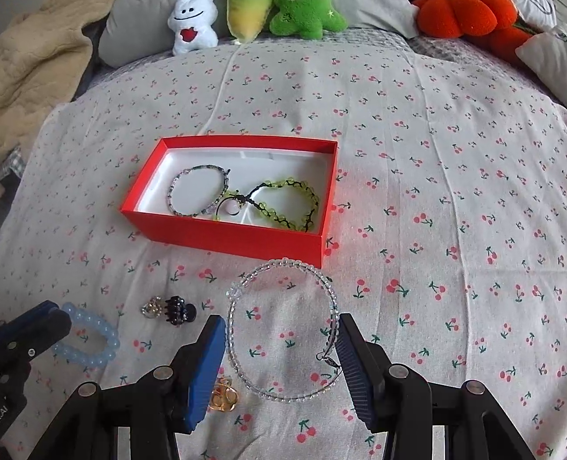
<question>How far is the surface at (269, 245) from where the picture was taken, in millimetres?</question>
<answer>201 mm</answer>
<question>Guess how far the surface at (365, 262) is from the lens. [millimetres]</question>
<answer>215 mm</answer>
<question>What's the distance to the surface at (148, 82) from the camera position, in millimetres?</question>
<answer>399 mm</answer>
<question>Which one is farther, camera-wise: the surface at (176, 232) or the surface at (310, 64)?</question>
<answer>the surface at (310, 64)</answer>
